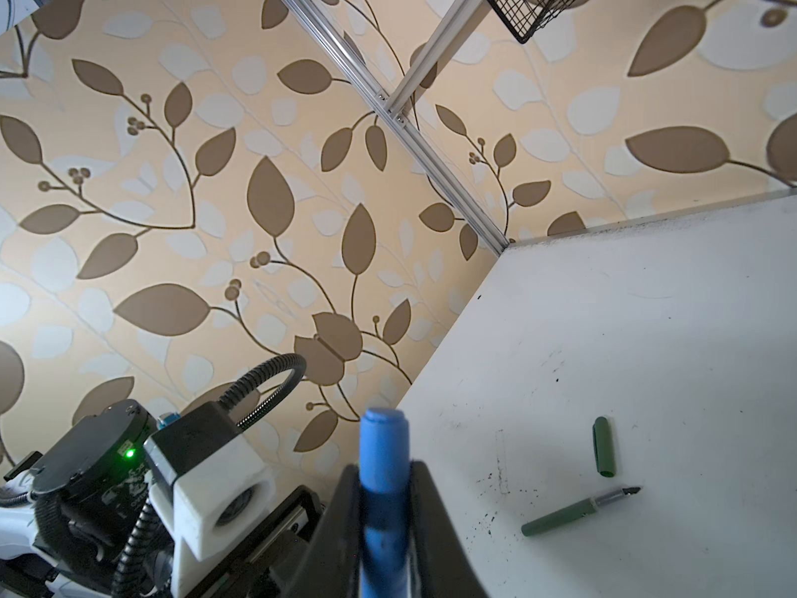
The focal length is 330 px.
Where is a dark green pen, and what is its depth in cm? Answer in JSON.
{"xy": [590, 505], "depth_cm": 32.2}
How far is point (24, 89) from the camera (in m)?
0.57
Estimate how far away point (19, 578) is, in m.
0.33
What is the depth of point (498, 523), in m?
0.39
